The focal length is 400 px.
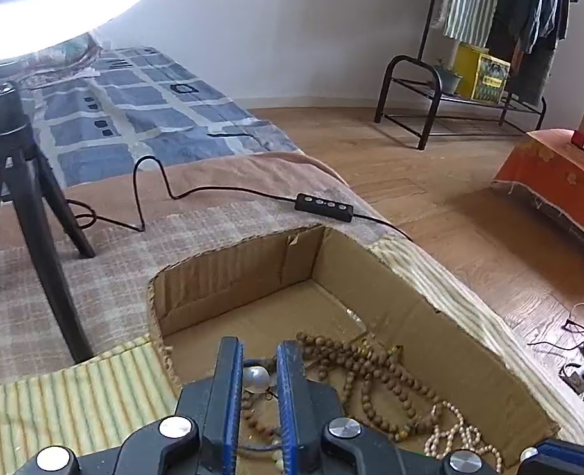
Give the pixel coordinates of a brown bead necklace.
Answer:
(358, 365)

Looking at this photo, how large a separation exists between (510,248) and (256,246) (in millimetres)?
1162

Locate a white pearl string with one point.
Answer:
(454, 432)

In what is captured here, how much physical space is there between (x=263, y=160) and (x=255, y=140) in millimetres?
102

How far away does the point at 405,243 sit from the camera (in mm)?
431

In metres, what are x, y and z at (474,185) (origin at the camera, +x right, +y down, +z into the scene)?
(0.767, -0.219, 1.528)

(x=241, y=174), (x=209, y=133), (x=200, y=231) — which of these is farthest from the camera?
(x=209, y=133)

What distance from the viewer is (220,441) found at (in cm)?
7.3

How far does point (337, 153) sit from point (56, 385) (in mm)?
1383

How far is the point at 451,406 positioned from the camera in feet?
0.861

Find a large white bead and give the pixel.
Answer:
(259, 378)

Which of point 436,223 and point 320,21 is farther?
point 320,21

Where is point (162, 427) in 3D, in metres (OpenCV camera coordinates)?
(-0.027, 0.041, 0.074)

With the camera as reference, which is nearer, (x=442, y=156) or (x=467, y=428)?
(x=467, y=428)

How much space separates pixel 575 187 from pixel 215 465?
162.1 centimetres

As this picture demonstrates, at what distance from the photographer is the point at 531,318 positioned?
2.983 feet

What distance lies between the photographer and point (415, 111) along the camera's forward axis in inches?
86.94

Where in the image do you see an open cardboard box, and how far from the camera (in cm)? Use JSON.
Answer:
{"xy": [426, 332], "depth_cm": 27.9}

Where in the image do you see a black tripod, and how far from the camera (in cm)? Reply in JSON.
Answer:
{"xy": [12, 179], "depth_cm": 20.2}

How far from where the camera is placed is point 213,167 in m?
0.515

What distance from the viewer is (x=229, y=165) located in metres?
0.531

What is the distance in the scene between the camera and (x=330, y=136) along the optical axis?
1637 millimetres
